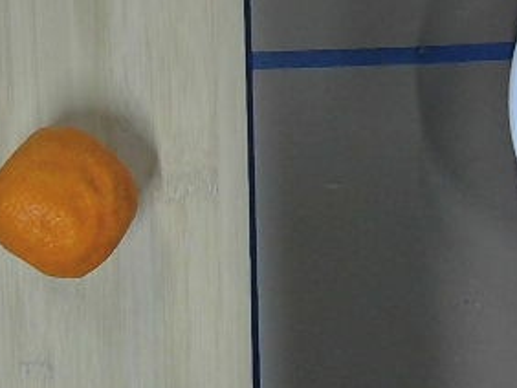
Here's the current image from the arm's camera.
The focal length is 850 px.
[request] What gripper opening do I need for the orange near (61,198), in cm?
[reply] 7 cm
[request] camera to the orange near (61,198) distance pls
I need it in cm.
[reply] 41 cm
